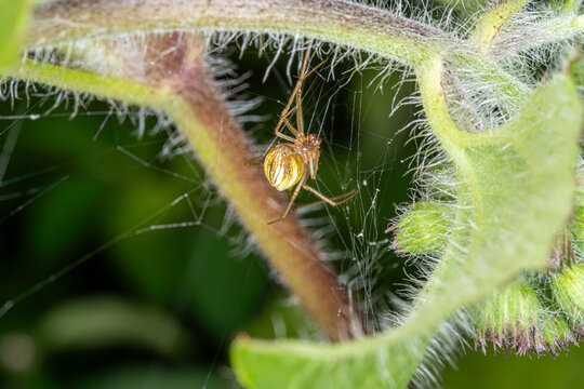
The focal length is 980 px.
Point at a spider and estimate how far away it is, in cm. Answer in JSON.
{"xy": [295, 151], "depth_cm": 7.2}
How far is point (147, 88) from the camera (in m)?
0.059
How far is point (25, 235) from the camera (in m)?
0.079
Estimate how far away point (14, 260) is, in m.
0.078
